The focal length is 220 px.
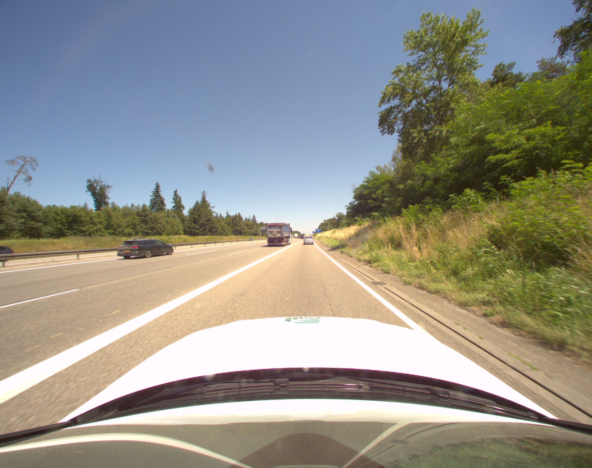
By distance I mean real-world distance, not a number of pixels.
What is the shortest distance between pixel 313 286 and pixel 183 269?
23.9ft

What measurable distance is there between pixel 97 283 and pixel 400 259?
10.8m

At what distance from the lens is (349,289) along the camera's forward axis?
6139mm

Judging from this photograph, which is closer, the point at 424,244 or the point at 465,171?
the point at 424,244

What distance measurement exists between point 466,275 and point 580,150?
23.5 feet

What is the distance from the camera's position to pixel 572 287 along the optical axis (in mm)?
3362

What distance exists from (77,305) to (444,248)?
10091mm

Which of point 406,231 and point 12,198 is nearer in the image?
point 406,231

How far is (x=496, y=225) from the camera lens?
224 inches

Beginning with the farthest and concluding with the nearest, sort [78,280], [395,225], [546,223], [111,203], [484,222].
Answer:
[111,203] → [395,225] → [78,280] → [484,222] → [546,223]

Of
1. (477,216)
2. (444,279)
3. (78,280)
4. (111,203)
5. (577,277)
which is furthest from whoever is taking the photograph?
(111,203)

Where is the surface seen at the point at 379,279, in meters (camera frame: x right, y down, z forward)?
(2.67, 1.57, 7.48)

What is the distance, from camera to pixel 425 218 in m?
10.0

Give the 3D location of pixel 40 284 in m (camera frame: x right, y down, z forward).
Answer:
(-8.74, 1.72, 7.45)

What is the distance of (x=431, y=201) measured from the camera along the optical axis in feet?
43.0

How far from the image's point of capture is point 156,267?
11.1 m

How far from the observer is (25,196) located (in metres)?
47.8

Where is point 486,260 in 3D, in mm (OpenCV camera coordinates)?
(4729, 705, 5629)

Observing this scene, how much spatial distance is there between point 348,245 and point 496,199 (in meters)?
13.5

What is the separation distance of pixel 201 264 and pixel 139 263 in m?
4.42

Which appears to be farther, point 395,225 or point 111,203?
point 111,203

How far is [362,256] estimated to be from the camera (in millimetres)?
12654

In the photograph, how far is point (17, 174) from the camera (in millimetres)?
60819
